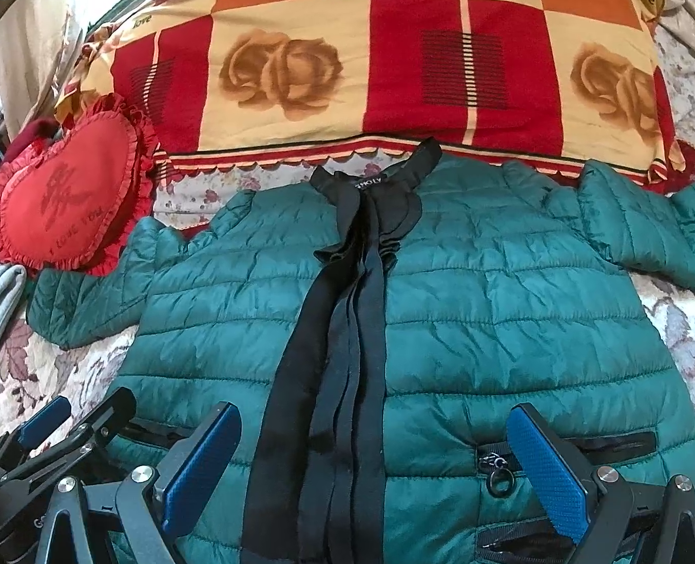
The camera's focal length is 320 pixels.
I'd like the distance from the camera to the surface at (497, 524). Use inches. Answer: 3.9
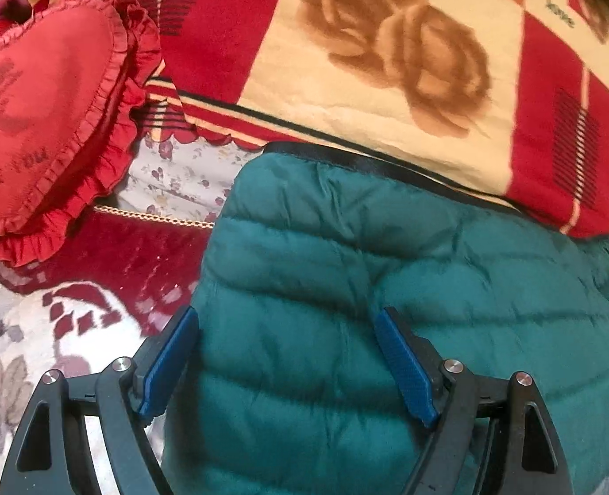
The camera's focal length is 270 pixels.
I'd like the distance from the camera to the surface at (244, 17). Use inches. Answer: 7.5
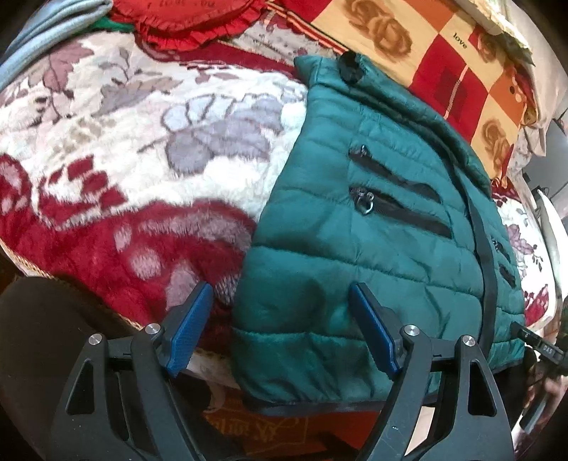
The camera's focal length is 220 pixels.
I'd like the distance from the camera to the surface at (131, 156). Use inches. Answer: 5.6
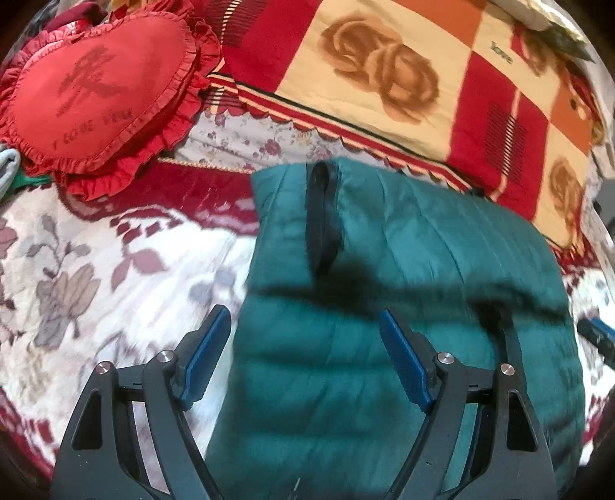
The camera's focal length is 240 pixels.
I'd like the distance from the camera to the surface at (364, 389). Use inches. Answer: 4.8
